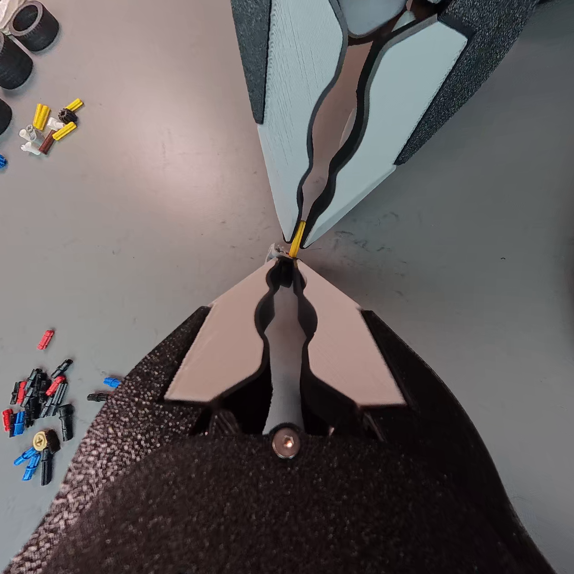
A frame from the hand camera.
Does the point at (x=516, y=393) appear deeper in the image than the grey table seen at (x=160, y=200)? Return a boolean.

false

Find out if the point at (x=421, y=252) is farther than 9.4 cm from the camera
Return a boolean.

true

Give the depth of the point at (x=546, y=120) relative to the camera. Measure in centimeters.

14.9 cm

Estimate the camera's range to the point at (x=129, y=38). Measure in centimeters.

22.7 cm

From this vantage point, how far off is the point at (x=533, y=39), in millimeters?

157 mm

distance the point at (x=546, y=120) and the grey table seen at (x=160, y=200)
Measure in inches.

10.5 in

